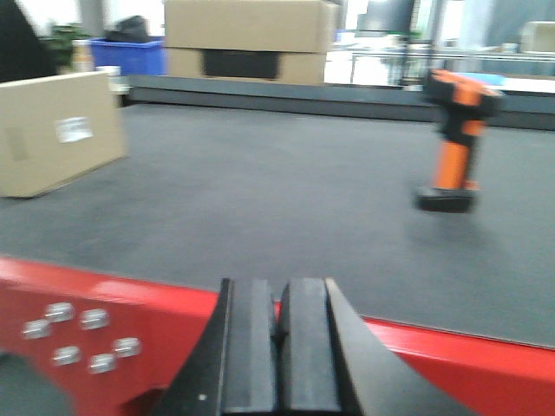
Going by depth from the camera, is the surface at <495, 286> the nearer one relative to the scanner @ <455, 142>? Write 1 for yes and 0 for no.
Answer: 1
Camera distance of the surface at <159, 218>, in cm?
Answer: ~55cm.
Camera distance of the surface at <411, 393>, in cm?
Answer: ~7cm.
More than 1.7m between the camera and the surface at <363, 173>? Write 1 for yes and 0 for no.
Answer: 0
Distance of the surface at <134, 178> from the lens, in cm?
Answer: ~68cm.
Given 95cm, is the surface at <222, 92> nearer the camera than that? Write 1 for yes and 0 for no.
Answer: 0
